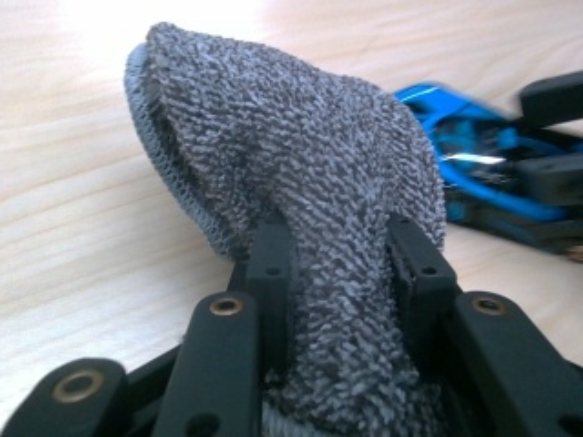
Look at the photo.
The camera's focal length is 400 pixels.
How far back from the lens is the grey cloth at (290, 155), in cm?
8.5cm
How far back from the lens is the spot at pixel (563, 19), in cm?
33.4cm
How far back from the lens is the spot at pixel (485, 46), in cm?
28.2cm
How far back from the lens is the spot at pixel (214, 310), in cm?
6.7cm
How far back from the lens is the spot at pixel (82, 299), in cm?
13.8cm
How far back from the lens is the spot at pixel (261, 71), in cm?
9.1cm
